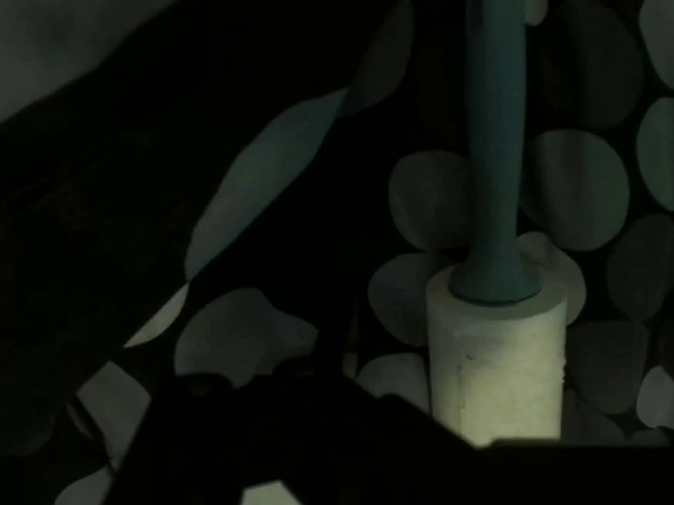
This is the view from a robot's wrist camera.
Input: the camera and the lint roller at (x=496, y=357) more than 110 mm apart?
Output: yes
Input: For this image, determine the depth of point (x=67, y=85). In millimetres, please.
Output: 184 mm
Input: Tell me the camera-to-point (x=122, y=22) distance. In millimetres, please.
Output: 184 mm
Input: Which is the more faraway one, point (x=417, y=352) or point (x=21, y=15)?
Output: point (x=417, y=352)
